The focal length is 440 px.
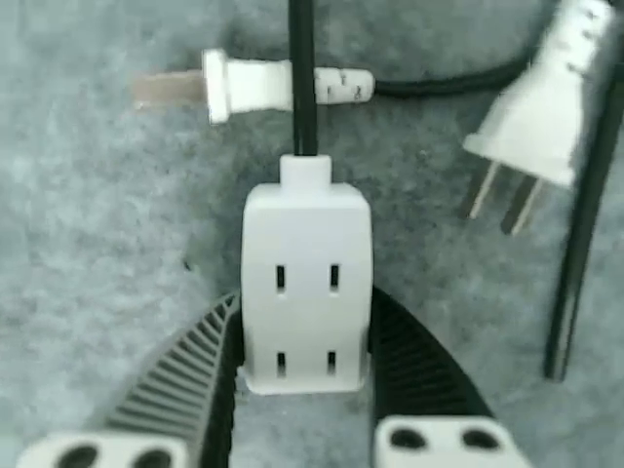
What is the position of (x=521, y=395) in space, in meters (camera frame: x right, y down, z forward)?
(0.061, 0.047, 0.129)

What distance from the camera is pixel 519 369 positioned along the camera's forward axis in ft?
0.42

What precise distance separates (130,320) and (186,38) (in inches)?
2.99

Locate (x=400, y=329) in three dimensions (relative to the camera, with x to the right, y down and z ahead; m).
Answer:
(0.021, 0.022, 0.103)

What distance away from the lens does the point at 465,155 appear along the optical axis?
0.11 meters

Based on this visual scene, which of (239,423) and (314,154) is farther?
(239,423)

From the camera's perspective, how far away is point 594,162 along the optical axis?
0.11m

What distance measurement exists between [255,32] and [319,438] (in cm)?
11.3

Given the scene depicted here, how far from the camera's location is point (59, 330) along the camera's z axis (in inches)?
4.85

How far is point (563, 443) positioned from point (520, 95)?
0.10 meters

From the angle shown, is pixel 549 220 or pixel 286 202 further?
pixel 549 220

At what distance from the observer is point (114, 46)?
0.356 feet

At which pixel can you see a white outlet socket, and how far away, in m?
(304, 283), 0.100 m

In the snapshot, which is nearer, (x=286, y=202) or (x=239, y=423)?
(x=286, y=202)

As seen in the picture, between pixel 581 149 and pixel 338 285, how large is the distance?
73 millimetres

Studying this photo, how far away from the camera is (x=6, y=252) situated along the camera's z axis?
0.12 meters

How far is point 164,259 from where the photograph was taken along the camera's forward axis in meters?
0.12

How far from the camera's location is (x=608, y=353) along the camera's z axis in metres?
0.13
